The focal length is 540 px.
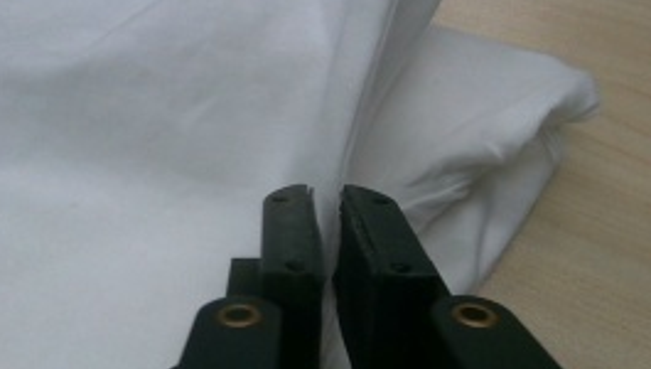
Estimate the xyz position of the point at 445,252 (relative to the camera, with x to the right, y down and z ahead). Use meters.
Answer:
(0.028, 0.016, 0.128)

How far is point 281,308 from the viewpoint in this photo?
7.4cm

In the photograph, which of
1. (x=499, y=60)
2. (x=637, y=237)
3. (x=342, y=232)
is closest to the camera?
(x=342, y=232)

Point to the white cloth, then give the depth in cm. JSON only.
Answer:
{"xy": [60, 146], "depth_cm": 15.4}

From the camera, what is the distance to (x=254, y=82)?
0.162m

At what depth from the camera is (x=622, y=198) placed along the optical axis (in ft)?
0.507

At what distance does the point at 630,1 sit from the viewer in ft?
0.670

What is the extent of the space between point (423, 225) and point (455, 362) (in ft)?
0.248

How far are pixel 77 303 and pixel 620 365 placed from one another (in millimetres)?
131

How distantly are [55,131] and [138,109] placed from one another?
0.086ft

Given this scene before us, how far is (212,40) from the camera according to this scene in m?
0.164

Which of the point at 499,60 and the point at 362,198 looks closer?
the point at 362,198

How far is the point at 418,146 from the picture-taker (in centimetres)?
15.3

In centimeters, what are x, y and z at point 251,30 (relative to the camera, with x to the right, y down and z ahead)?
(-2.3, -4.8, 16.5)

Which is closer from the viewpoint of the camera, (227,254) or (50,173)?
(227,254)

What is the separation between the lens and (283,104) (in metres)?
0.159

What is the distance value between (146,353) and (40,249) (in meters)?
0.044

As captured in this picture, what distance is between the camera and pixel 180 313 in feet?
0.427
